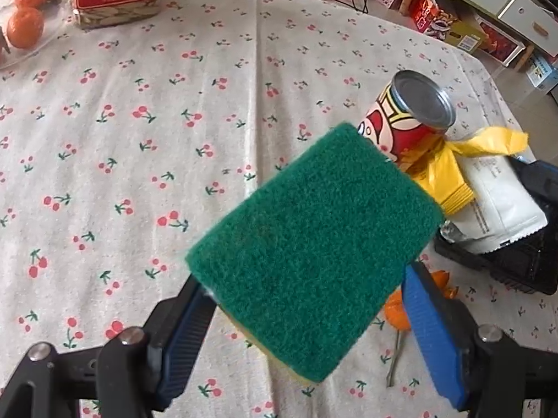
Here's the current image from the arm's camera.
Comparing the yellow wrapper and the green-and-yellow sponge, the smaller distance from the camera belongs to the green-and-yellow sponge.
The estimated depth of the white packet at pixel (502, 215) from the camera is 0.212 m.
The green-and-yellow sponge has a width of 0.054 m.
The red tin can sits 0.200 m from the camera.
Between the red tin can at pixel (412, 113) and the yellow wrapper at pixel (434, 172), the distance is 0.052 m.
